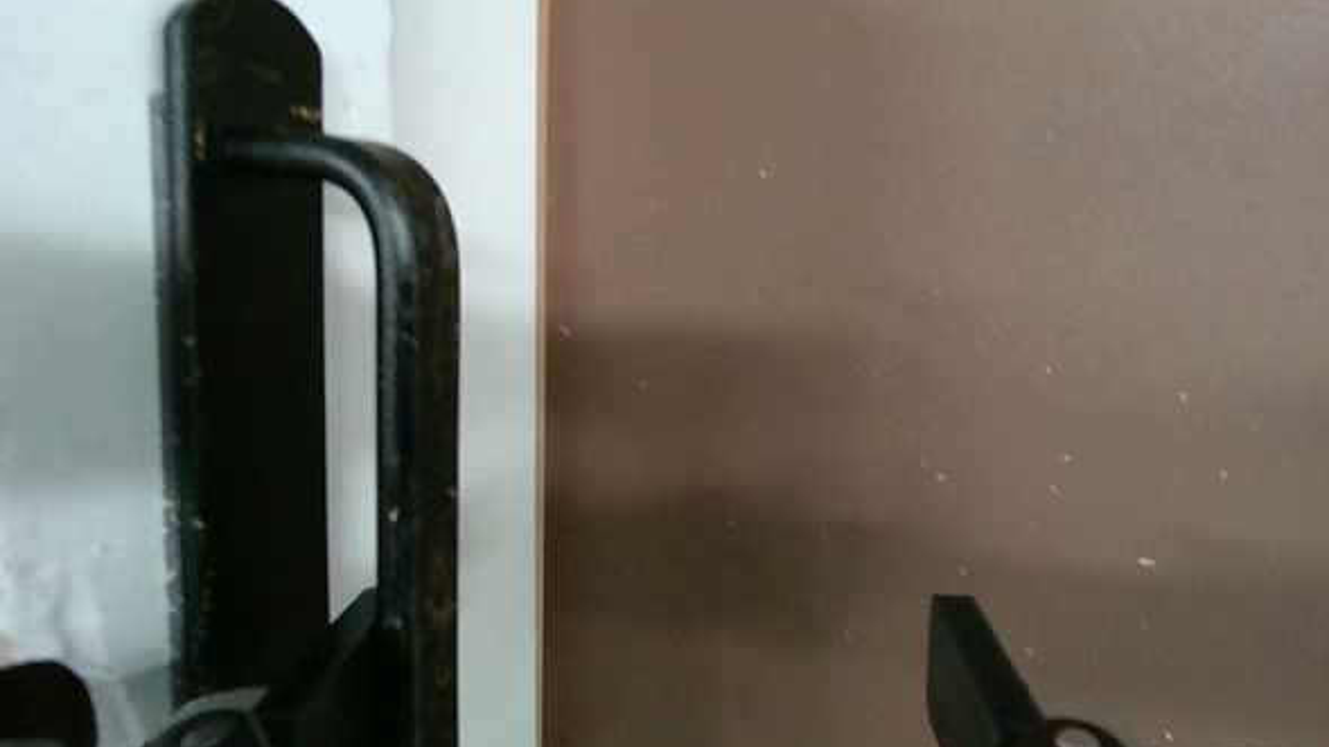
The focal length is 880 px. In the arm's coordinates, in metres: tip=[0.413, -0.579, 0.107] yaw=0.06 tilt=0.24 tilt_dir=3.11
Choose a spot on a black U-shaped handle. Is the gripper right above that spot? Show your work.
Black U-shaped handle: at (249, 159)
Where the gripper would land: (781, 488)
Offset right in the image ≈ -0.051 m
Offset up in the image ≈ 0.088 m
Image right, in the arm's axes = (cos(yaw), sin(yaw)) = (cos(0.06), sin(0.06)) = (0.998, 0.060)
Image up, in the arm's axes = (-sin(yaw), cos(yaw)) = (-0.060, 0.998)
Move = offset right * image right + offset up * image up = -0.051 * (0.998, 0.060) + 0.088 * (-0.060, 0.998) = (-0.056, 0.085) m
Goal = tip + move = (0.413, -0.579) + (-0.056, 0.085) = (0.357, -0.494) m
Distance to move = sqrt((-0.056)^2 + 0.085^2) = 0.102 m
Lined up (within 0.02 m)? 0.102 >= 0.02, so no
